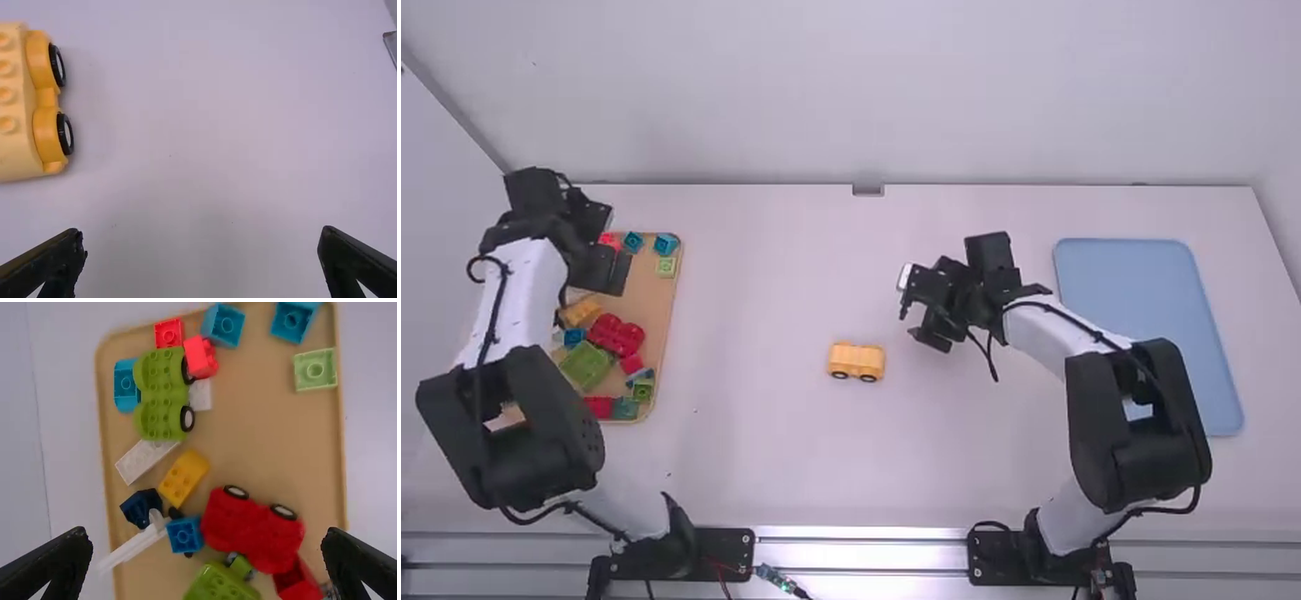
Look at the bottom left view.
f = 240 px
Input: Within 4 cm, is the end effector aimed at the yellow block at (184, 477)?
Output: No.
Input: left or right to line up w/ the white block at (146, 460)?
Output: Left.
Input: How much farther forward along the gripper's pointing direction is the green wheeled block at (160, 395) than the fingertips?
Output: About 18.2 cm.
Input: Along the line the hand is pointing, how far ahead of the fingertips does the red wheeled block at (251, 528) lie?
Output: About 10.3 cm.
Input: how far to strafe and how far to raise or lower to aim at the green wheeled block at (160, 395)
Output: Left 4.6 cm, then up 1.6 cm.
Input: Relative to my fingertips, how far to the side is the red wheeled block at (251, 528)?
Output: Right 4.4 cm.
